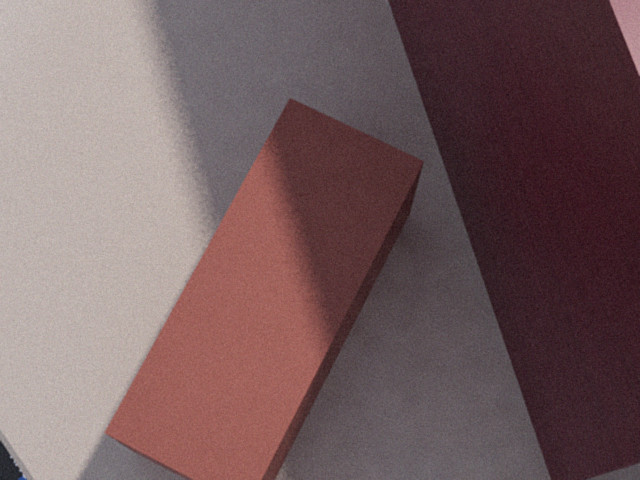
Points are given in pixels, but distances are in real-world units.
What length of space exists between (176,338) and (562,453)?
0.111m

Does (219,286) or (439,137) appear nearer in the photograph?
(219,286)

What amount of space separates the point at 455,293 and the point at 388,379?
34 mm

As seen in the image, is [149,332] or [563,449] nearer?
[563,449]

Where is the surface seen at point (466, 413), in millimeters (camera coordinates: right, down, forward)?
(44, 52, 347)

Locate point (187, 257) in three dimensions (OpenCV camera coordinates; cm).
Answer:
(-4.1, 0.5, 36.0)

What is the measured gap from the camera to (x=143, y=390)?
30.0cm

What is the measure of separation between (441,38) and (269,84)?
2.86 inches

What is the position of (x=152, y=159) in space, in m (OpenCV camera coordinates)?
(-0.054, -0.026, 0.369)

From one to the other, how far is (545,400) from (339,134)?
9.4 centimetres

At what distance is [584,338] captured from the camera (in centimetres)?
26.8

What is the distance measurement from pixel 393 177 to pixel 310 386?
0.202 feet

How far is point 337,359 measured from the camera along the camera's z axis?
1.154ft

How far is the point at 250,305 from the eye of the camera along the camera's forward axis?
30.6 cm

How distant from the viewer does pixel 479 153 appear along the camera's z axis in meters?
0.318

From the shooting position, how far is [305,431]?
346mm

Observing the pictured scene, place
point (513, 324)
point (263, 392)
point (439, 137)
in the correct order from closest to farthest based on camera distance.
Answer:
point (263, 392) → point (513, 324) → point (439, 137)

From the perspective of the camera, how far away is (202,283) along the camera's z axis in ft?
1.010

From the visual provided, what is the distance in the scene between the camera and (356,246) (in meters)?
0.311

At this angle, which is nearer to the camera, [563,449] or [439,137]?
[563,449]

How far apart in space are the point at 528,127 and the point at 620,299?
5.1 cm

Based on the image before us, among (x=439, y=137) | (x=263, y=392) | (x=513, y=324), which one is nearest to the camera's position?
(x=263, y=392)

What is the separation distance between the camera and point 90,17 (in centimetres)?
38.3
